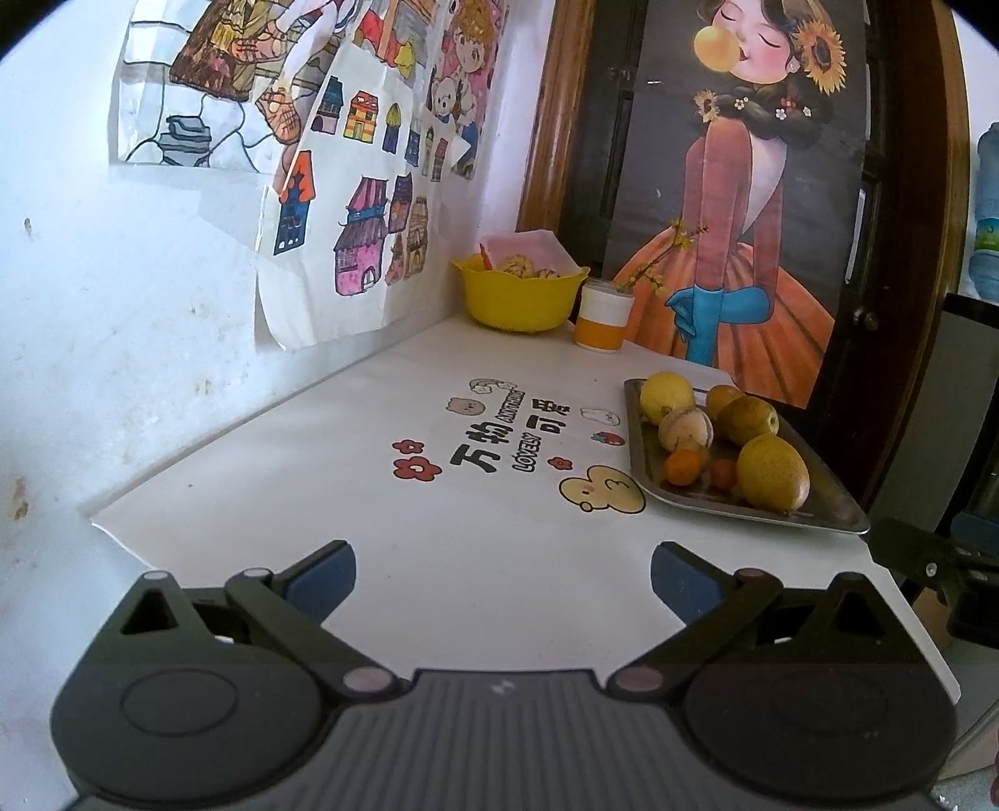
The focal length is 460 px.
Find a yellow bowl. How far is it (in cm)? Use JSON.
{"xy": [507, 302], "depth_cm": 64.7}
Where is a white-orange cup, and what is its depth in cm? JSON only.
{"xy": [605, 308], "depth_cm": 65.8}
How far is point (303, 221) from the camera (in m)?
0.301
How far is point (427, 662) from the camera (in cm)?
15.9
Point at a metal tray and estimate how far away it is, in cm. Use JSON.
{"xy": [830, 508], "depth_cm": 31.6}
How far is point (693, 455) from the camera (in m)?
0.323
